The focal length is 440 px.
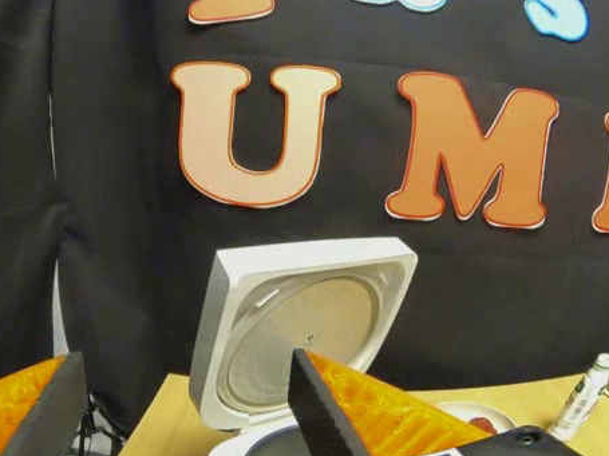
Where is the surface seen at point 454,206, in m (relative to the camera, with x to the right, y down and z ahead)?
(0.296, -0.039, 0.803)

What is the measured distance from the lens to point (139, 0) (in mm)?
770

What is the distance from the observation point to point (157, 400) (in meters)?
0.712

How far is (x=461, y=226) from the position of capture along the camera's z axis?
810mm

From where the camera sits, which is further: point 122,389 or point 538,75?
point 122,389

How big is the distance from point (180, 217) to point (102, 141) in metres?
0.255

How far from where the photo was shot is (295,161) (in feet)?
2.659

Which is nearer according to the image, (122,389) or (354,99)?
(354,99)

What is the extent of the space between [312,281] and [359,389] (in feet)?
0.889

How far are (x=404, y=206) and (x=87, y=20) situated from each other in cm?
81.1

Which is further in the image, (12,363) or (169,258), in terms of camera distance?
(169,258)

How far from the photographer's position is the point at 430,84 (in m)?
0.755

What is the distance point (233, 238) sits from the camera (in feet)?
2.802

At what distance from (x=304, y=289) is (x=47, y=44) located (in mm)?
820

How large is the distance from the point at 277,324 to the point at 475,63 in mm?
682

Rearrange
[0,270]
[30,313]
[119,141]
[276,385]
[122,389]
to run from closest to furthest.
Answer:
[276,385], [0,270], [30,313], [119,141], [122,389]

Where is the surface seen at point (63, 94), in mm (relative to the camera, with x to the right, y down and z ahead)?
(-508, -326, 768)

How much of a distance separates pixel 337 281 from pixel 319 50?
0.558 meters

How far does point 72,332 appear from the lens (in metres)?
0.887

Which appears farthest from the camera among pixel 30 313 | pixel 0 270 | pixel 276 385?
pixel 30 313

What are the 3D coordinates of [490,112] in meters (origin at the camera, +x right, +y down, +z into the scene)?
(0.379, -0.234, 0.761)

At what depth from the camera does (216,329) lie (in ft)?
1.154

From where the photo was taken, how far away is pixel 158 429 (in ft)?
2.054
